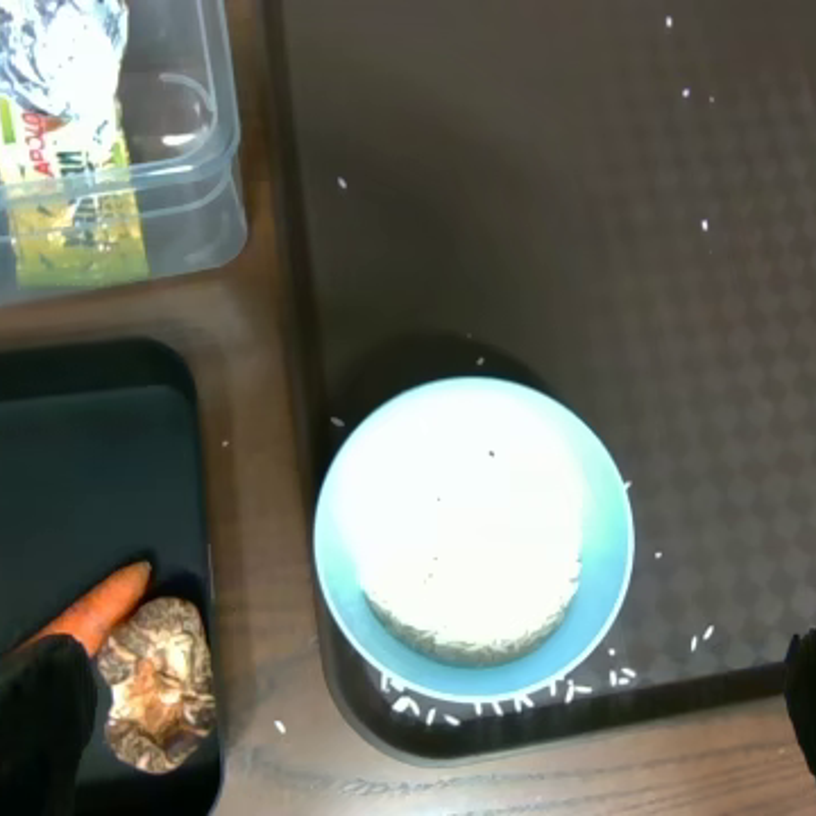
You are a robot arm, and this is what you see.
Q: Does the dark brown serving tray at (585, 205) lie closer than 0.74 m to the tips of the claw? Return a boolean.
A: True
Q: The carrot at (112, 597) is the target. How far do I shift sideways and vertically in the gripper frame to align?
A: Left by 0.127 m, down by 0.118 m
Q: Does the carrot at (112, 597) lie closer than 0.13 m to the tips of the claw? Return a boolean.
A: False
